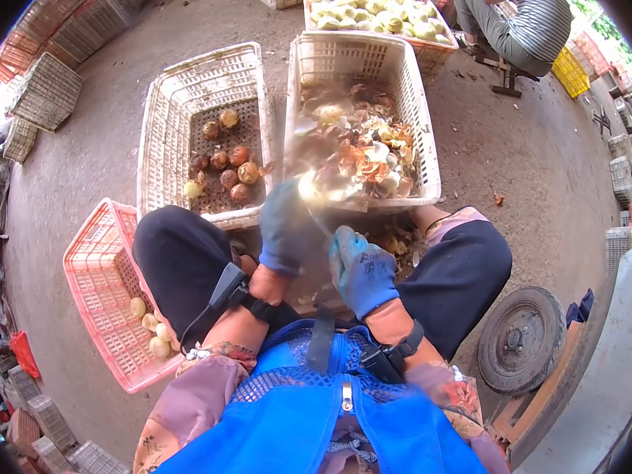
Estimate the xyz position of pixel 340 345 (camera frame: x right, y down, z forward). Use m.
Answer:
(0.036, 0.156, 0.327)

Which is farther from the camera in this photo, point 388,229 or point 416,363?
point 388,229

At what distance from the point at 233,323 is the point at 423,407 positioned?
27.0cm

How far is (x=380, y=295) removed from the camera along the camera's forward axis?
31.7 centimetres

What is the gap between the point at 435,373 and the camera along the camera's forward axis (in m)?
0.279

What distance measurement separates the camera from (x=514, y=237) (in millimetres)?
724

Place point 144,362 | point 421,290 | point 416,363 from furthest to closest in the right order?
point 144,362 → point 421,290 → point 416,363

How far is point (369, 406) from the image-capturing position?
173mm

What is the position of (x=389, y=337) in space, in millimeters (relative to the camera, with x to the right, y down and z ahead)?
(103, 140, 307)

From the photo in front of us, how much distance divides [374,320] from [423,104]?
506mm

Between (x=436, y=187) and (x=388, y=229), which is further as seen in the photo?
(x=388, y=229)

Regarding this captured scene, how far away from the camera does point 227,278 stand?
31.9cm

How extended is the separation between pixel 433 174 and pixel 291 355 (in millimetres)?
459

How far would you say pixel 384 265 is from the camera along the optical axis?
32.2cm

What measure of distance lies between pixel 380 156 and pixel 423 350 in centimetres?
39.1

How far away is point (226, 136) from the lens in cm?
75.3

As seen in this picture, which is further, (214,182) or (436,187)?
(214,182)

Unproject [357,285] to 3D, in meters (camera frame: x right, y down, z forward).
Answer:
(0.056, 0.066, 0.323)

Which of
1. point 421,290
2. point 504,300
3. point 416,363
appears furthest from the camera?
point 504,300

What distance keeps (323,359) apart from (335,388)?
11.9 centimetres

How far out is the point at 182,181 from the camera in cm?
69.1

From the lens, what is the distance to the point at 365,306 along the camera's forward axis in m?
0.322

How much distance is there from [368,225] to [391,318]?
0.460m
